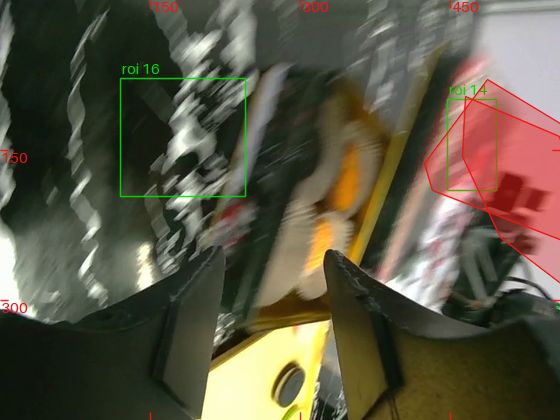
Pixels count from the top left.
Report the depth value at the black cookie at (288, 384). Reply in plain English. The distance from the camera to the black cookie at (288, 384) is 35.9 cm.
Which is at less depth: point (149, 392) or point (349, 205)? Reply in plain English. Of point (149, 392) and point (349, 205), the shallower in depth is point (149, 392).
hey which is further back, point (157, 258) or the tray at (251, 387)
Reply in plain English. Of point (157, 258) and the tray at (251, 387), the one sitting further away is the tray at (251, 387).
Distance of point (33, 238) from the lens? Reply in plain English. The z-distance from the camera to point (33, 238) is 14.8 cm.
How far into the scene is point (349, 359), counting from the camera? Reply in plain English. The camera is separated from point (349, 359) by 9.9 cm.
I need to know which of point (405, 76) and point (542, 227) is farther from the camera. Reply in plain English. Given point (405, 76) and point (542, 227), the farther one from the lens is point (542, 227).
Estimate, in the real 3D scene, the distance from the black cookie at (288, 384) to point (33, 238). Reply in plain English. A straight line from the black cookie at (288, 384) to point (33, 238) would be 29.4 cm long.
